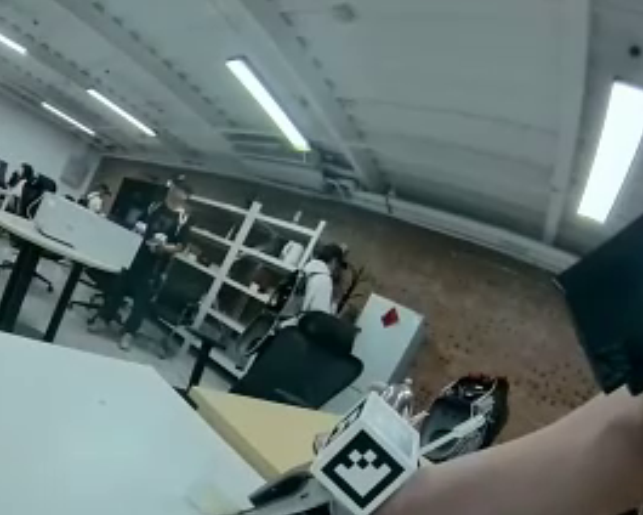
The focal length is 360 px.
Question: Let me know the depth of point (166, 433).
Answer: 446 millimetres

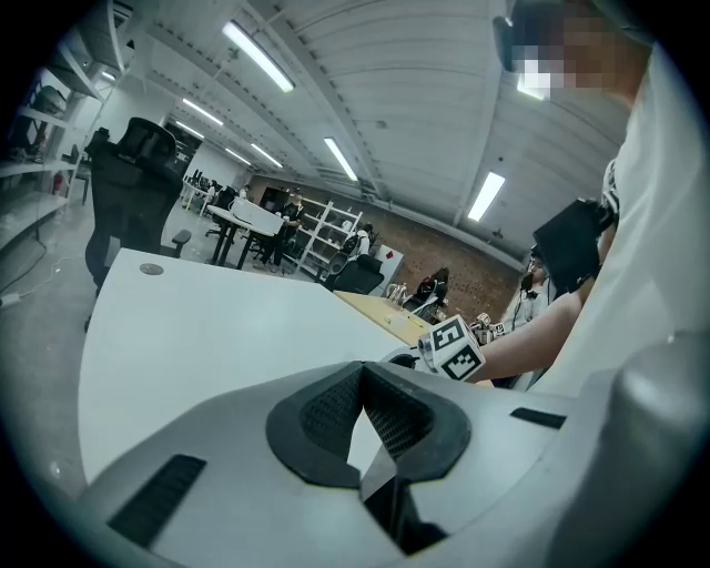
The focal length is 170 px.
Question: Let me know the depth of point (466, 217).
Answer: 3110 millimetres

